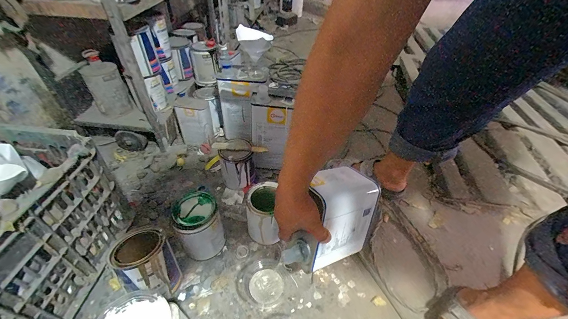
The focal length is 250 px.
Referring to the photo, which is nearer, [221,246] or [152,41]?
[221,246]

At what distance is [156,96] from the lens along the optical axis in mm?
866

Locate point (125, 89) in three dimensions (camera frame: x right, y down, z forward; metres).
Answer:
(-0.536, -0.237, 0.849)

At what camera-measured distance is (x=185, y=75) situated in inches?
41.16

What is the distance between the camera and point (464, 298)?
511 millimetres

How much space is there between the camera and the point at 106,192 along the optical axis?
1.889 ft

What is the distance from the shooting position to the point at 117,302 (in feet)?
1.06

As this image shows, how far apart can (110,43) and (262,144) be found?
0.51 m

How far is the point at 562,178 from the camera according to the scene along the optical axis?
2.998 ft

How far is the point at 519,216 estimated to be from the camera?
2.529ft

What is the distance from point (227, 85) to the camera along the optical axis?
767 millimetres

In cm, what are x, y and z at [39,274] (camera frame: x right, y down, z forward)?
(-43.1, 20.3, 44.3)

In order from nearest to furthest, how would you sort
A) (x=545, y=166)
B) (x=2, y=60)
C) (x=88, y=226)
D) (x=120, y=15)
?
1. (x=88, y=226)
2. (x=120, y=15)
3. (x=2, y=60)
4. (x=545, y=166)

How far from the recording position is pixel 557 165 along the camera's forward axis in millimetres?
952

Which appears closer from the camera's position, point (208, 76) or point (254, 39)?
point (254, 39)

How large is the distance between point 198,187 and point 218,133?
0.27 m

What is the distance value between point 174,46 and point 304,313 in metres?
0.99

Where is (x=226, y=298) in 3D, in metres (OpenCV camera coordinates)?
(-0.129, 0.313, 0.566)

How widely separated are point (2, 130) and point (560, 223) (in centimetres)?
103.3

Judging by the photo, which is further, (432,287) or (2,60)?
(2,60)

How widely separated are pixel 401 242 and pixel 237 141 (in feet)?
1.81

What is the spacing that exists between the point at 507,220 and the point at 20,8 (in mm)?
1411

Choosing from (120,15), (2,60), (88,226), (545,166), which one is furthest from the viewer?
(545,166)
